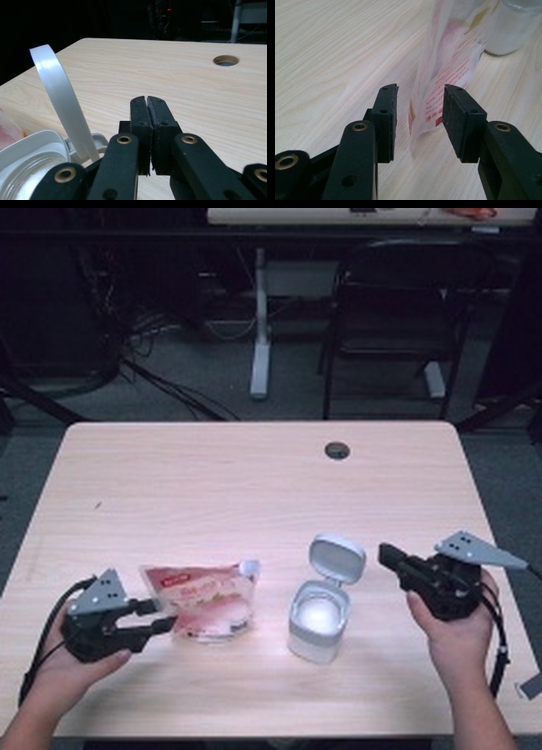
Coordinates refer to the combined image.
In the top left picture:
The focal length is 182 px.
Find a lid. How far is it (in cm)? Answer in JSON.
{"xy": [59, 97], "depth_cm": 9.0}
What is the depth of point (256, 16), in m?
1.31
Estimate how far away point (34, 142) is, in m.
0.17
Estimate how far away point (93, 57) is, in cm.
54.8
